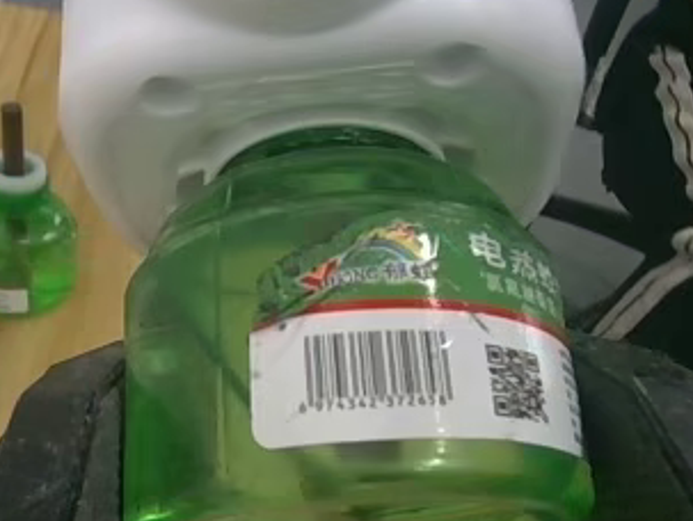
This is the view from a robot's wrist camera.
The point at (458, 106) lies at roughly 8.9 centimetres from the camera.
The nearer to the camera, of the wick at (12, 135) and the point at (486, 311), is the point at (486, 311).
The estimated depth of the point at (335, 58) from the camera is 8.1 centimetres.
From where the picture was taken, the point at (72, 7) is about 9.0 centimetres away.
Measured from the camera, the point at (248, 433) is 6.7 centimetres away.
